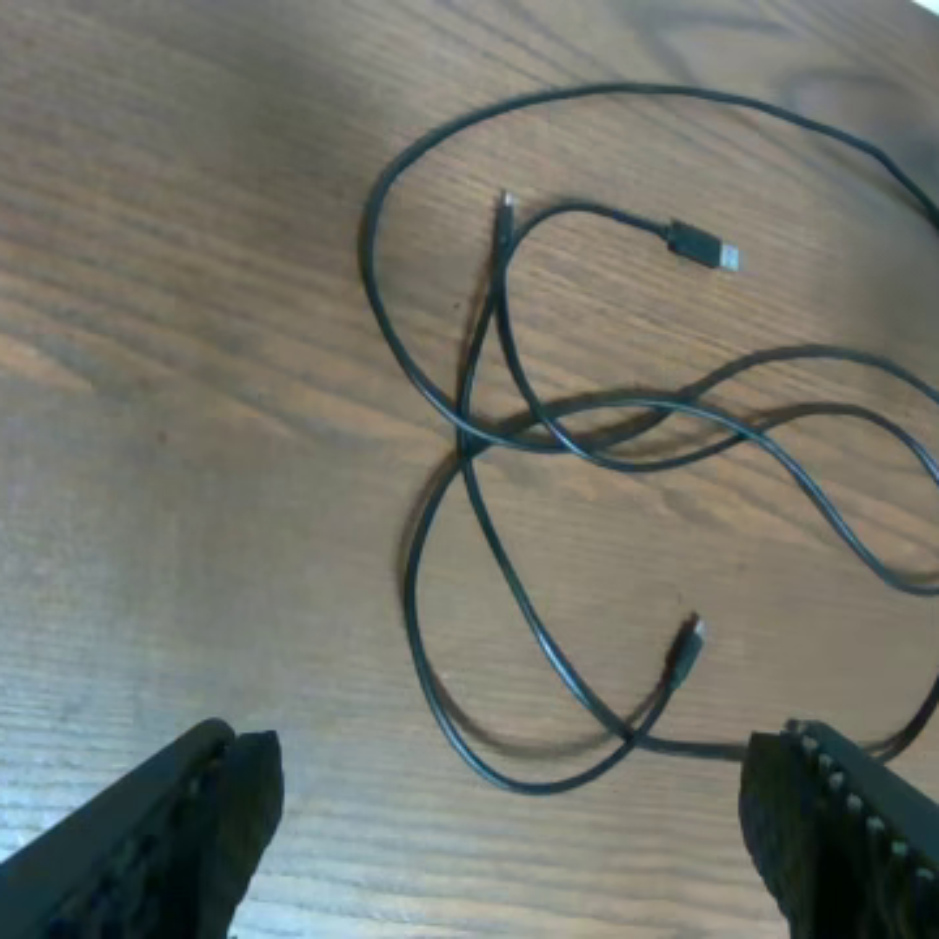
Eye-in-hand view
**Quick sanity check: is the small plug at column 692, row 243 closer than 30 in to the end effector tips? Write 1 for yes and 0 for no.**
1

